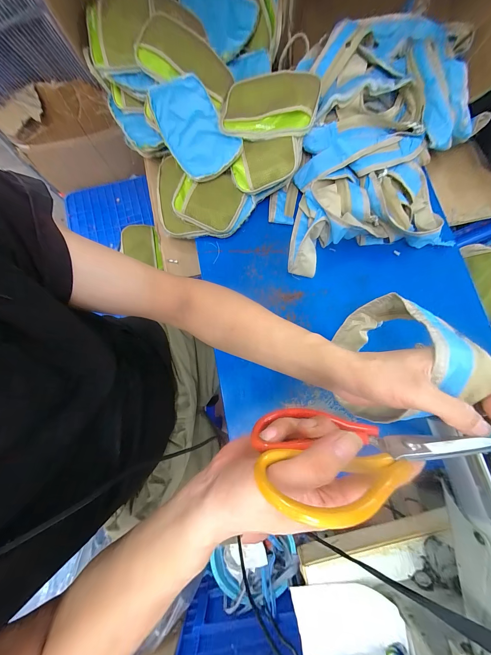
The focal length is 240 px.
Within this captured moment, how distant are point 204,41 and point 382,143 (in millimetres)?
442

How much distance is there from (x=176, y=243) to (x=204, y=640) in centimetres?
109.3

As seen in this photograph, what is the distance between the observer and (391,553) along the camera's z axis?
337mm

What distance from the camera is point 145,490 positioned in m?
0.433

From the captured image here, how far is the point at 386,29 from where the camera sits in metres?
0.548

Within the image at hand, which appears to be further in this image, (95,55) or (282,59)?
(282,59)

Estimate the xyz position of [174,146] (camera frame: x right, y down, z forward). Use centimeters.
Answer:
(-14.4, -36.5, 46.5)

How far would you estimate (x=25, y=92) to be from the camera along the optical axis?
0.644m

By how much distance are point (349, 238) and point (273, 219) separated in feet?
0.553

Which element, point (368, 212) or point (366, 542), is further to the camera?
point (368, 212)

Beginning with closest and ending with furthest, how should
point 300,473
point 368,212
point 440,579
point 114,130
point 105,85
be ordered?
1. point 300,473
2. point 440,579
3. point 368,212
4. point 105,85
5. point 114,130

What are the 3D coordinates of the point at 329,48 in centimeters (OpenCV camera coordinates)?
(17.2, -57.9, 48.1)

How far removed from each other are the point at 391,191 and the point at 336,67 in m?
0.288

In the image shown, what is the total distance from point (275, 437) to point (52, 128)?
1.100 m

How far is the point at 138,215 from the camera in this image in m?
0.890

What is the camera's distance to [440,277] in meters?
0.554

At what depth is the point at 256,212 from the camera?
520 millimetres

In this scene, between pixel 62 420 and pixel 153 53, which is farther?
pixel 153 53

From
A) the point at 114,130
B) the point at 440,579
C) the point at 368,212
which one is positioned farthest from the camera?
the point at 114,130

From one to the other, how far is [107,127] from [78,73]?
135 millimetres

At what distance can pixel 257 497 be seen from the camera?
0.166 meters

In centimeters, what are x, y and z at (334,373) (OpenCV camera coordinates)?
(9.1, 4.7, 24.5)

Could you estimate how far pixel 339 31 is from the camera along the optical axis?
1.538 feet
